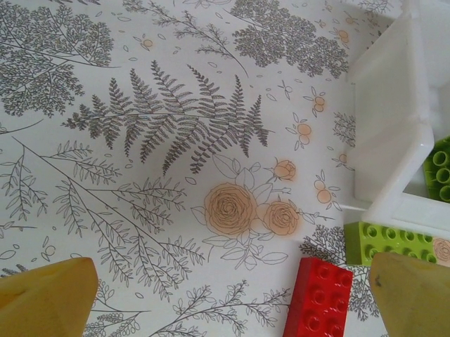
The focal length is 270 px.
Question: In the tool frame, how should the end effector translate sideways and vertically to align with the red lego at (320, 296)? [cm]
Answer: 5.9 right and 8.2 down

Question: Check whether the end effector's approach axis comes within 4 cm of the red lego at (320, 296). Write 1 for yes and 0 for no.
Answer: 0

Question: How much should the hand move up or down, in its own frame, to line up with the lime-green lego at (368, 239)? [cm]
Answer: 6.2 down

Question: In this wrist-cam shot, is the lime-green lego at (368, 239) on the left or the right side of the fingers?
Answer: right

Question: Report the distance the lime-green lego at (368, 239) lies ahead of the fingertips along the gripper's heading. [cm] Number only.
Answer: 8.9

